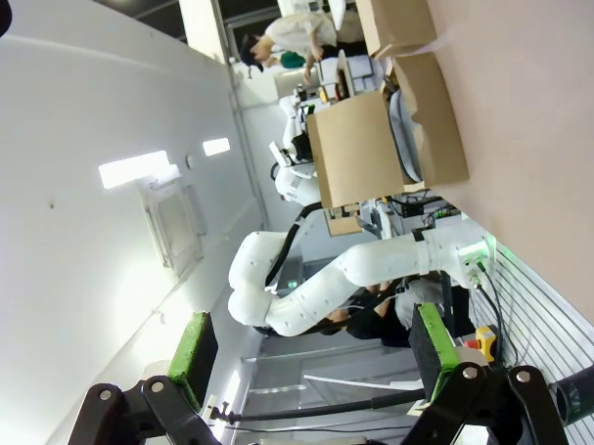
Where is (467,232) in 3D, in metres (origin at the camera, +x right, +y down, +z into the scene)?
(0.448, 0.025, 0.865)

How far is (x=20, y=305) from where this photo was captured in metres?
1.284

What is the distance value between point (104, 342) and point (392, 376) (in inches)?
115.00

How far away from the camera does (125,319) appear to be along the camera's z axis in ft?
6.894

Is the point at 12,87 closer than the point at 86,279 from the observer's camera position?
Yes

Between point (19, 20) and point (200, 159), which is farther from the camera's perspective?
point (200, 159)

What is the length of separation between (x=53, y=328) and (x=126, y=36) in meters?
2.414

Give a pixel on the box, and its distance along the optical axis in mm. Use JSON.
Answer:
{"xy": [438, 119], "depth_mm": 568}

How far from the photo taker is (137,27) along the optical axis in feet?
8.985

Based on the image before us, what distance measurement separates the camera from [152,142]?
2868mm

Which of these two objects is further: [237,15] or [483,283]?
[237,15]

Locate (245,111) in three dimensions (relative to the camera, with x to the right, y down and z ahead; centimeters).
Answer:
(-85.9, -185.9, 570.4)

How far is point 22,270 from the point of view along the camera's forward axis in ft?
4.408

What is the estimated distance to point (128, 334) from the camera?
2099 mm

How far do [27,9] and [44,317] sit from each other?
1767 mm

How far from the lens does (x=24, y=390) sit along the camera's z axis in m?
1.175

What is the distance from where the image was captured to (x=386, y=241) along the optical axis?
92.6 centimetres

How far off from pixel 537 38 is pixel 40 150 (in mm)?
2101
